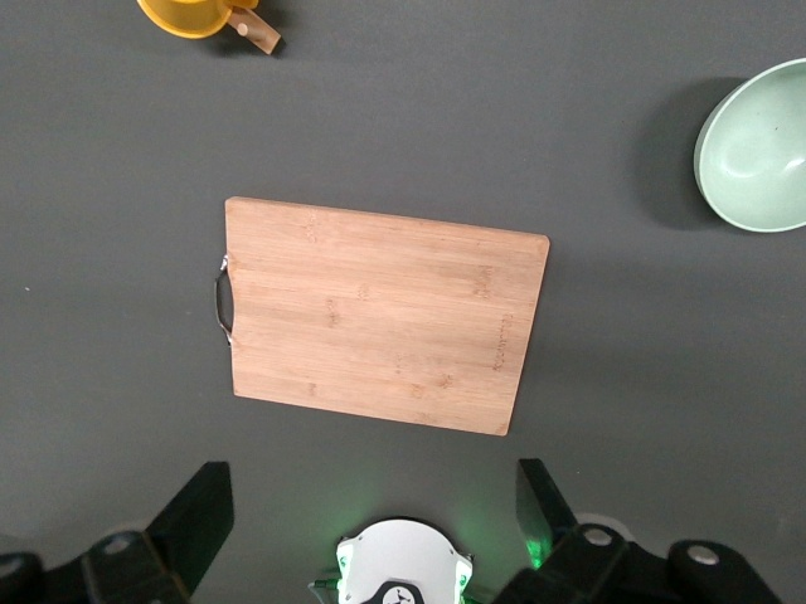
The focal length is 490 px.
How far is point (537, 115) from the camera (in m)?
0.45
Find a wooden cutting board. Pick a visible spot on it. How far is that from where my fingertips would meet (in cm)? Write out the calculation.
Where the fingertips would meet: pixel (376, 491), depth ≈ 16.4 cm
Wooden cutting board: pixel (375, 315), depth ≈ 52.8 cm
Forward = object depth - fingertip depth = 52.8 - 16.4 = 36.4 cm
Right of the fingertips ≈ -2.3 cm
Down from the fingertips ≈ -5.4 cm
Total distance = sqrt(forward^2 + right^2 + down^2) = sqrt(36.4^2 + (-2.3)^2 + (-5.4)^2) = 36.9 cm
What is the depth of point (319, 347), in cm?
55.1
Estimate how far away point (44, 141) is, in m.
0.51
